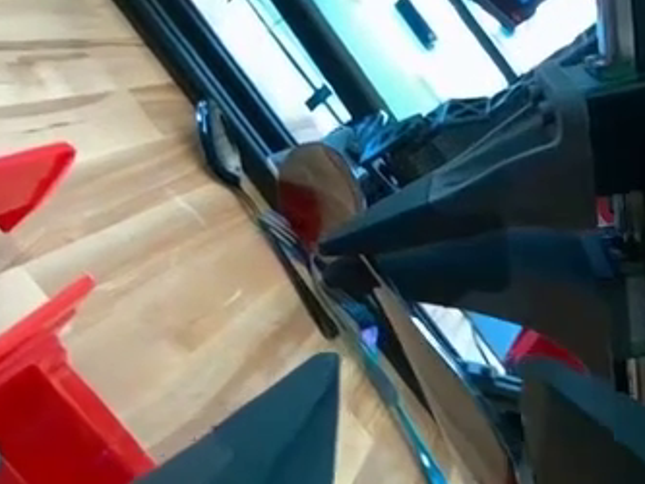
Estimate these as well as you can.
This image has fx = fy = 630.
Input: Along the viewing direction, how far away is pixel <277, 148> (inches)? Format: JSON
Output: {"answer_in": 21.5}
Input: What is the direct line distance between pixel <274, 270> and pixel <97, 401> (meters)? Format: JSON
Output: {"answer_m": 0.235}
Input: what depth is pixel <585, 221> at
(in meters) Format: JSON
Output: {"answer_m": 0.140}
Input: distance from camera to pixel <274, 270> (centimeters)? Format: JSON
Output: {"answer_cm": 47.1}
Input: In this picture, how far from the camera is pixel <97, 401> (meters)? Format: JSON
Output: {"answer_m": 0.246}
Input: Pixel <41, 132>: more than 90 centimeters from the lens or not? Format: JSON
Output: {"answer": false}
